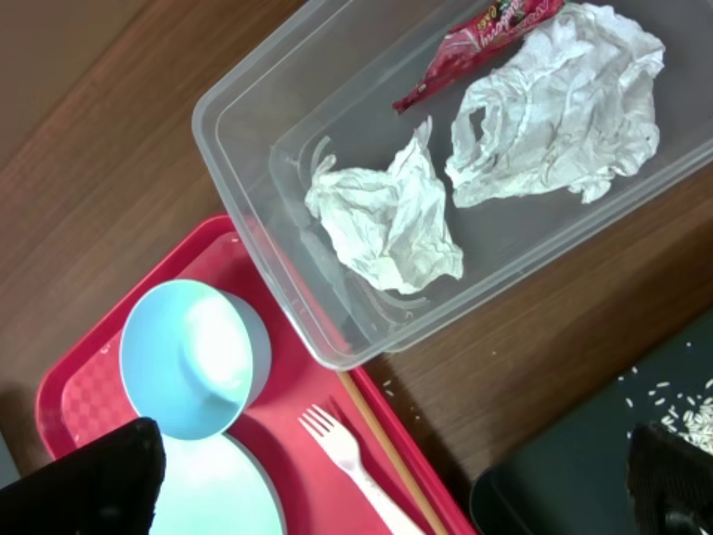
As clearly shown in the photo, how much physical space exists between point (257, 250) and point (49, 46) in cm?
37.8

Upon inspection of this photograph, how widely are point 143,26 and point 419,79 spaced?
271mm

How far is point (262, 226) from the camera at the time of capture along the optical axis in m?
0.286

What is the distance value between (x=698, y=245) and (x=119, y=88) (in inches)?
19.12

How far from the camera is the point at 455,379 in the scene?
335 mm

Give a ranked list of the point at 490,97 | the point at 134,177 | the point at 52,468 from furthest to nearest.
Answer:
the point at 134,177
the point at 490,97
the point at 52,468

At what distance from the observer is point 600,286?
0.987ft

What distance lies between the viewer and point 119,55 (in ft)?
1.496

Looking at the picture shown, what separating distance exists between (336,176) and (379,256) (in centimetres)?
6.4

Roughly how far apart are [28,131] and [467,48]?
436 millimetres

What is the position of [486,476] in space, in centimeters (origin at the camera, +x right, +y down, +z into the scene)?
(8.7, 13.9, 31.4)

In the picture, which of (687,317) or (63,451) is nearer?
(687,317)

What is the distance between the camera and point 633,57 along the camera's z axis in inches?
10.57

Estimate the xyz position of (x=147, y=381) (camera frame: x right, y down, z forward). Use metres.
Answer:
(-0.162, 0.089, 0.389)

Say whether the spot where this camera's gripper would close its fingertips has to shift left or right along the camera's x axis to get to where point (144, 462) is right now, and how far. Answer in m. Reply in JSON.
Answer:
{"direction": "left", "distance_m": 0.046}

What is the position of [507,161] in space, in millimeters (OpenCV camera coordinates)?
(99, -69, 308)

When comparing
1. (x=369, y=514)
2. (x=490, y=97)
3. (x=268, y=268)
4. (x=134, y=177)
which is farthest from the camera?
(x=134, y=177)

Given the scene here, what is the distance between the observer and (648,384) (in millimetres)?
287

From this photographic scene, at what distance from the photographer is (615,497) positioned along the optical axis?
0.962 feet

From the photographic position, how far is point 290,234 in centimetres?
36.6

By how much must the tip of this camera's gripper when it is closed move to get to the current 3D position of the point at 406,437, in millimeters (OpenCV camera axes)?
(28, 83, 238)

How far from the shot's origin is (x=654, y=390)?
28.6cm

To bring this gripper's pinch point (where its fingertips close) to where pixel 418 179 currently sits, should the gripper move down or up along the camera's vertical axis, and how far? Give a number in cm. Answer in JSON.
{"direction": "up", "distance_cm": 9.4}

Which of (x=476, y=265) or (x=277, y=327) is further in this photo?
(x=277, y=327)

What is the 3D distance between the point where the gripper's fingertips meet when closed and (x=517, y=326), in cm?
24.8

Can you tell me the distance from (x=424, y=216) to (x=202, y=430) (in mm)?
230

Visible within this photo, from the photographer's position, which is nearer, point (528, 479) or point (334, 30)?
point (334, 30)
